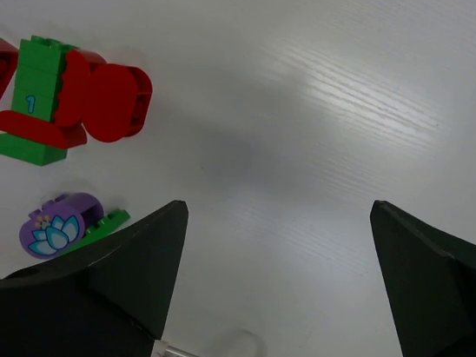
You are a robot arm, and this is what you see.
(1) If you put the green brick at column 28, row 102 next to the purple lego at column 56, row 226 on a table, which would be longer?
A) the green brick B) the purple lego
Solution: B) the purple lego
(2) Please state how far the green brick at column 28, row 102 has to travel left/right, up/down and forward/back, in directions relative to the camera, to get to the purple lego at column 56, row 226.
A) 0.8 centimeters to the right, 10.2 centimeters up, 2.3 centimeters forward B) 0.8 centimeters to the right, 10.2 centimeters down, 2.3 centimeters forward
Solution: B) 0.8 centimeters to the right, 10.2 centimeters down, 2.3 centimeters forward
